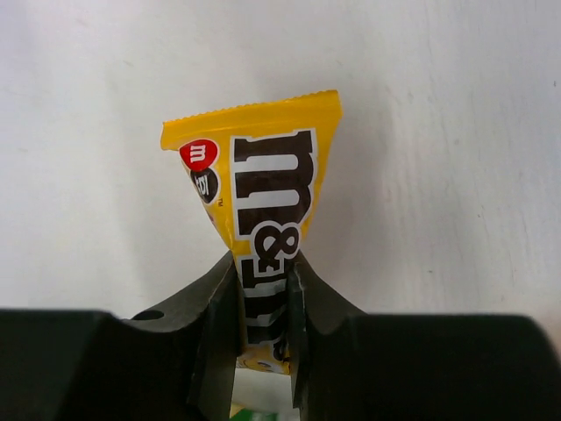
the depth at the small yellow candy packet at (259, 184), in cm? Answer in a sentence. Measured from the camera, the small yellow candy packet at (259, 184) is 11cm away.
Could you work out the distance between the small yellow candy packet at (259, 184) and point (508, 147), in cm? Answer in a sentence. Taking depth into account, the small yellow candy packet at (259, 184) and point (508, 147) are 13cm apart.
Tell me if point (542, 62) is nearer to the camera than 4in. no
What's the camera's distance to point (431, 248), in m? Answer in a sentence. The depth of point (431, 248) is 0.18m.
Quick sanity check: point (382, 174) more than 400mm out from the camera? no
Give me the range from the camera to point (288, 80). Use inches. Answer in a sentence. From the viewpoint of this photo, point (288, 80) is 7in away.
